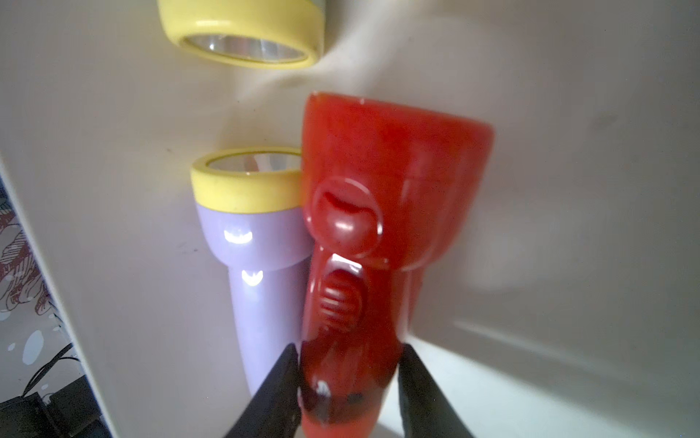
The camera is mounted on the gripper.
Prompt: Compute the depth of the red flashlight at (382, 182) in camera coordinates. Measure in millimeters. A rough figure will do. Tell me briefly.
Response: About 55 mm from the camera.

Prompt: Quick one: depth of pixel (181, 347) in millimeters? A rough figure will do. Tell me briefly.
Response: Estimated at 99 mm.

Prompt: farther from camera: pixel (313, 191) or pixel (255, 280)? Answer in a sentence.
Response: Pixel (255, 280) is more distant.

Prompt: the depth at the tray at (113, 125) in millimeters? A rough figure will do. Tell me briefly.
Response: Approximately 71 mm.

Prompt: Depth of the lilac flashlight at (261, 243) from the viewer in millimeters? A rough figure will do. Answer in a sentence.
Response: The lilac flashlight at (261, 243) sits about 78 mm away.

Prompt: How do pixel (360, 75) and pixel (565, 119) compare, which is closer to the camera? Answer in a sentence.
Response: Pixel (565, 119) is closer to the camera.

